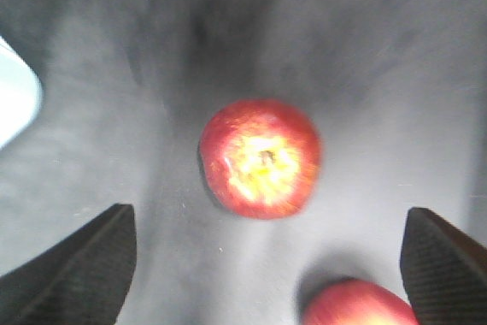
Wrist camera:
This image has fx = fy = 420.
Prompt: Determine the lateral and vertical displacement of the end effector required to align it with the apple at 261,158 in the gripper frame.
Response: 0.007 meters left, 0.024 meters down.

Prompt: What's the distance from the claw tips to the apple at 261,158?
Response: Around 0.105 meters.

